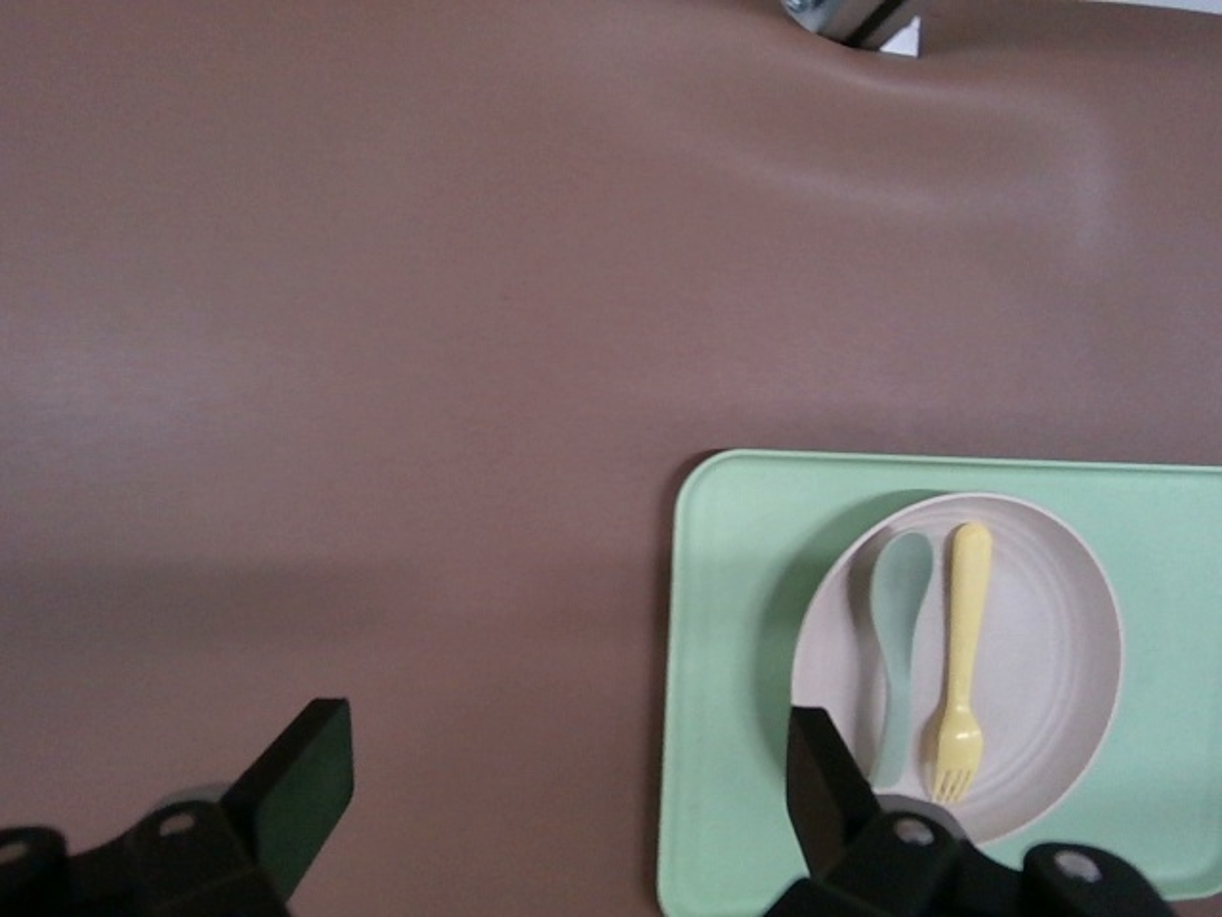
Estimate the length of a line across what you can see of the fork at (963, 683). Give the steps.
True size ~ 15.7 cm
Endpoints: (955, 800), (976, 522)
Apparent size = sqrt((976 - 955)**2 + (800 - 522)**2) = 279 px
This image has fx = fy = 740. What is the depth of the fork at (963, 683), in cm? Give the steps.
Depth = focal length * true size / apparent size = 740 * 15.7 / 279 = 41.6 cm
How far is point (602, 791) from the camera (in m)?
0.385
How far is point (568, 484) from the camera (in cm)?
37.2
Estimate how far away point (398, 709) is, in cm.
36.3
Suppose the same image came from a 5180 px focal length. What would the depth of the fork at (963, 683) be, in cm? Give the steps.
Depth = focal length * true size / apparent size = 5180 * 15.7 / 279 = 291.5 cm
